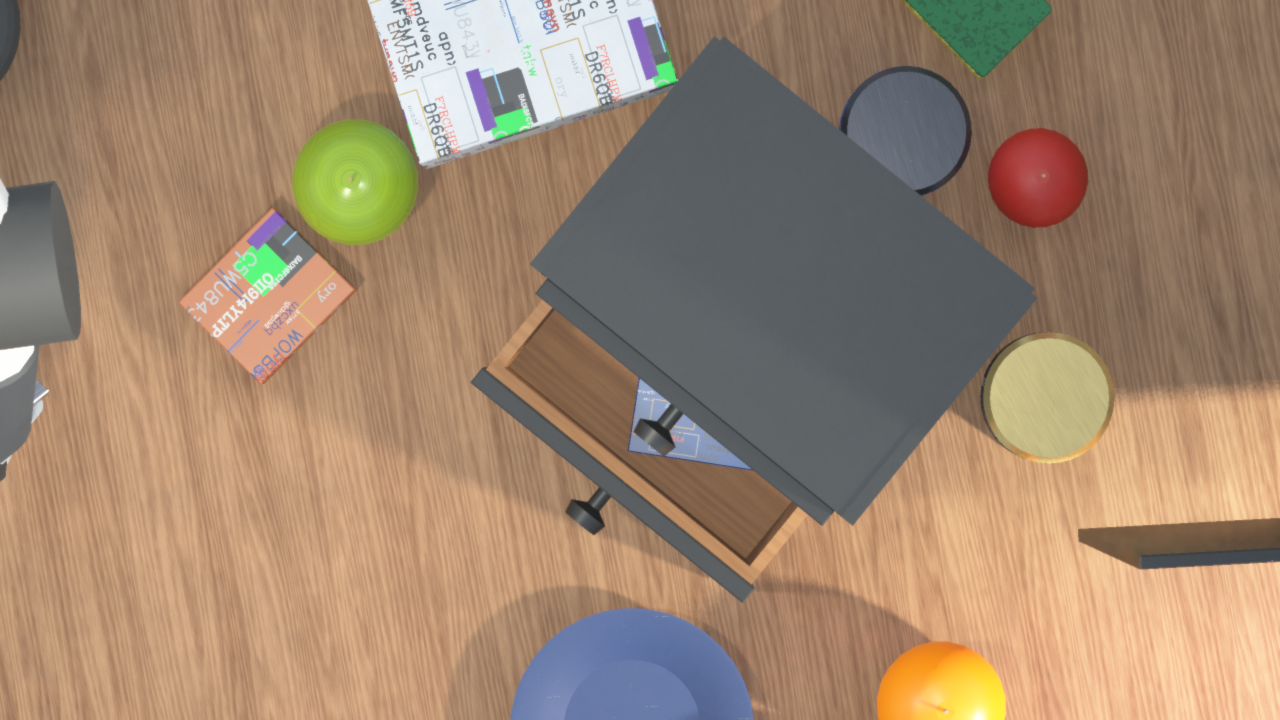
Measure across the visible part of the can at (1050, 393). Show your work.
Actual span ≈ 8.5 cm
Endpoints: (1001, 443), (1093, 351)
Span in pixels = sqrt((1093 - 1001)^2 + (443 - 351)^2) = 130 px
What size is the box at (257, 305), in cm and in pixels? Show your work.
Actual span ≈ 8.8 cm
Endpoints: (220, 343), (315, 248)
Span in pixels = sqrt((315 - 220)^2 + (343 - 248)^2) = 134 px
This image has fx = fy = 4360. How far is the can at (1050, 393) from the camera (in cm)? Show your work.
Distance = focal length * actual span / span in pixels = 4360 * 8.5 / 130 = 285.1 cm
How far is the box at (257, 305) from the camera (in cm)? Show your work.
Distance = focal length * actual span / span in pixels = 4360 * 8.8 / 134 = 286.3 cm
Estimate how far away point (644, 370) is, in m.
2.576
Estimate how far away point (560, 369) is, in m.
2.842
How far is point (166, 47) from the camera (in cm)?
285.3
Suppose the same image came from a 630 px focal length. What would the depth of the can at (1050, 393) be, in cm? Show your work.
Distance = focal length * actual span / span in pixels = 630 * 8.5 / 130 = 41.2 cm
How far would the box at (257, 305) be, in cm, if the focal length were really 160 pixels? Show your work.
Distance = focal length * actual span / span in pixels = 160 * 8.8 / 134 = 10.5 cm
